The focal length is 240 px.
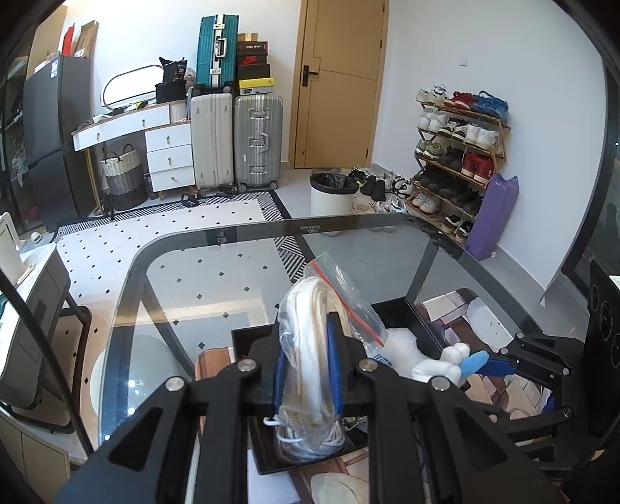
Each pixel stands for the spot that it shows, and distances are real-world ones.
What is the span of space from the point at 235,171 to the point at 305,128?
879 millimetres

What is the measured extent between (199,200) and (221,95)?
0.770 metres

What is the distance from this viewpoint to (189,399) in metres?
0.063

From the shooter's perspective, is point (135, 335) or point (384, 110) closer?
point (135, 335)

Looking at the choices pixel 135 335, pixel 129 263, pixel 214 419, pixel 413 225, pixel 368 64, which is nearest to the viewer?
pixel 214 419

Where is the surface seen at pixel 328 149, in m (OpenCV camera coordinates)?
(0.207, -1.107, 2.265)

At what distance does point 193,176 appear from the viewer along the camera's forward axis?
1.533 meters

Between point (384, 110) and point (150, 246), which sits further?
point (384, 110)

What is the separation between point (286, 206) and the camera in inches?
61.62

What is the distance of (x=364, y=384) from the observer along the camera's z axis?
0.073 metres

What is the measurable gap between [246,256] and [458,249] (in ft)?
1.519

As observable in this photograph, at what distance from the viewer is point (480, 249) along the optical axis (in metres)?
1.189

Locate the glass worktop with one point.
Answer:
[232, 263]

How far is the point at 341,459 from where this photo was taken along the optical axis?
155mm

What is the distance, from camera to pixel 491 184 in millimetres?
1011

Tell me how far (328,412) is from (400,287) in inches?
12.20

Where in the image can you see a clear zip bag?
(310, 349)

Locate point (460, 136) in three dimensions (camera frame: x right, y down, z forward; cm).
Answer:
(94.5, -75.1, 111.3)

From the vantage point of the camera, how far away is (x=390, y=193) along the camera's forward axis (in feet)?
6.323
